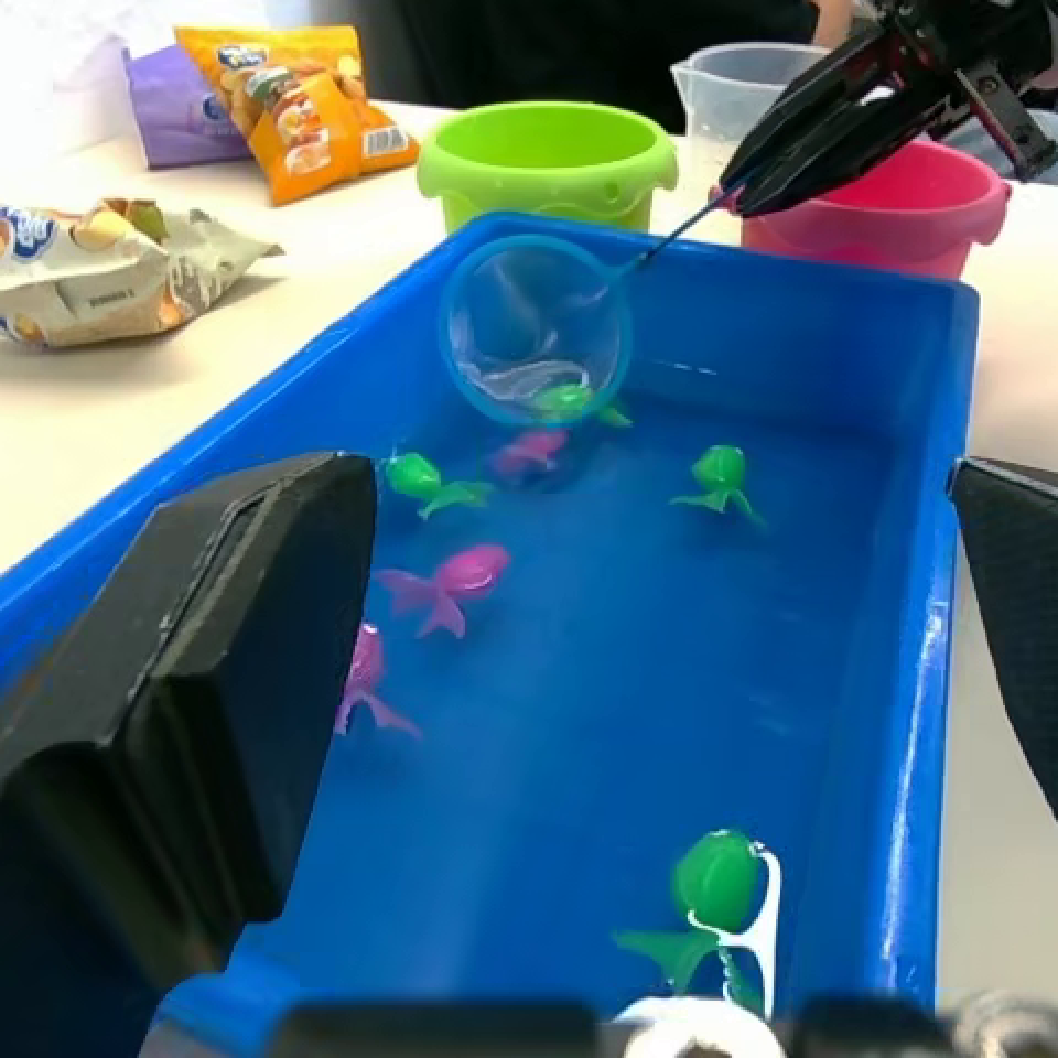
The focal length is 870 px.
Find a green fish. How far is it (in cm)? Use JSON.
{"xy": [717, 472], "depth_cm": 30.5}
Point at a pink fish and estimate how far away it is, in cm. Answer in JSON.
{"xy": [468, 574], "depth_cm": 27.2}
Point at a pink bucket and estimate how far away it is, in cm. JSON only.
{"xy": [898, 232], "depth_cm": 30.3}
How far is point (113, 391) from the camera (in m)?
0.398
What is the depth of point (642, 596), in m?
0.271
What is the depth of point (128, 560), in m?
0.066
